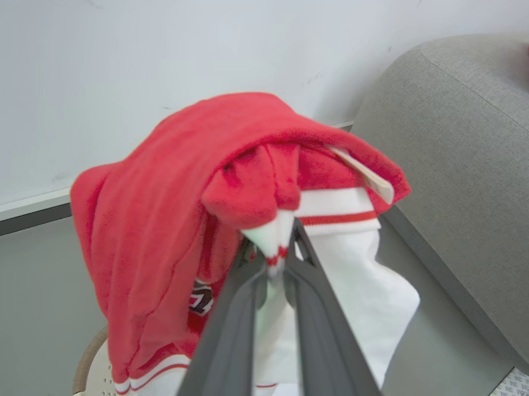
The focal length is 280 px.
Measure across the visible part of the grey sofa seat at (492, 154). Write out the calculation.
Actual span: about 52.3 cm
Edges: (492, 34), (492, 346)
Span in pixels = 346 - 34 = 312 px
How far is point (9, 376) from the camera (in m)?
0.376
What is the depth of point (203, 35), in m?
0.408
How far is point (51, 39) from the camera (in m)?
0.326
